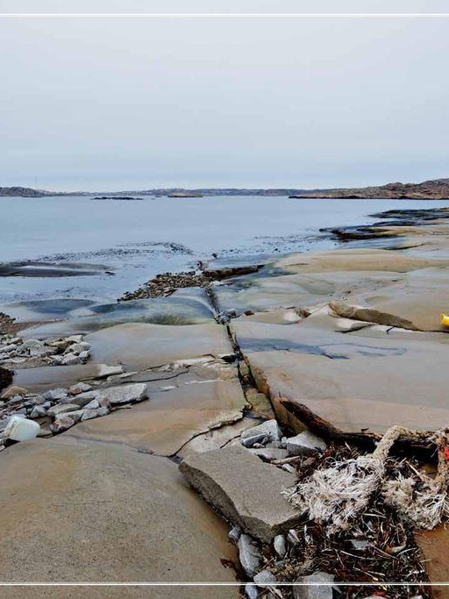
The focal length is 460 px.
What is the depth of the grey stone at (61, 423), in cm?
441.8
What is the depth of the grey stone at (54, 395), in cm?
519.5
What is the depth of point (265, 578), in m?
2.400
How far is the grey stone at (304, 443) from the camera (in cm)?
348.4
